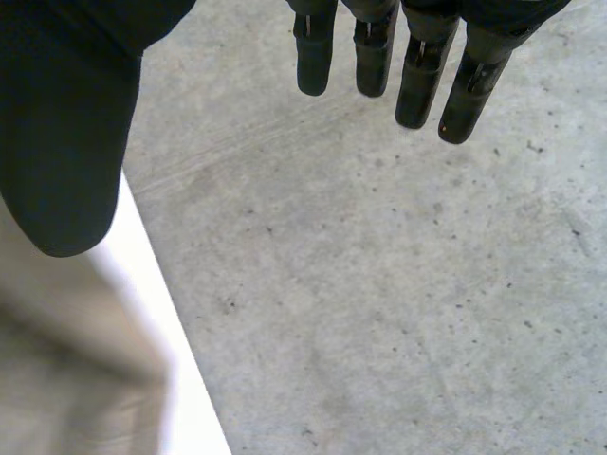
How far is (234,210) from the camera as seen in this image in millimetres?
547

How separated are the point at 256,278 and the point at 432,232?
258mm

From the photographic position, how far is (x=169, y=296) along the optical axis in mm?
531

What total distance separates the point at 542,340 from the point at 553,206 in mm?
189

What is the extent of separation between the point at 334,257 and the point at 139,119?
14.23 inches

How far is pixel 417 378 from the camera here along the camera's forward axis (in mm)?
509

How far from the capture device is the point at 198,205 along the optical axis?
0.550 metres

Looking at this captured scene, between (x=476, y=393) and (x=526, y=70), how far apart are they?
1.548 feet

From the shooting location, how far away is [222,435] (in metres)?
0.505

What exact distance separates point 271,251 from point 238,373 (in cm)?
17.6

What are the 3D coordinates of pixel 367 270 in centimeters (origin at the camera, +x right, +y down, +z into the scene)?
(9.5, 6.5, 52.8)

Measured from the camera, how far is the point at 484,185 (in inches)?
21.03

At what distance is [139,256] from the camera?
492 mm

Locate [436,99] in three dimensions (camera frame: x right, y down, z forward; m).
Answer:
(0.203, -0.186, 0.552)

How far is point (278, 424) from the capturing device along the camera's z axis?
51.1cm

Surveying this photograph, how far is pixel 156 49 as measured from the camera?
581 mm

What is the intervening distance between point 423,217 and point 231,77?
355mm

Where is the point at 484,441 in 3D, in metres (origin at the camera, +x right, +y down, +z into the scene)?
(0.247, 0.291, 0.496)
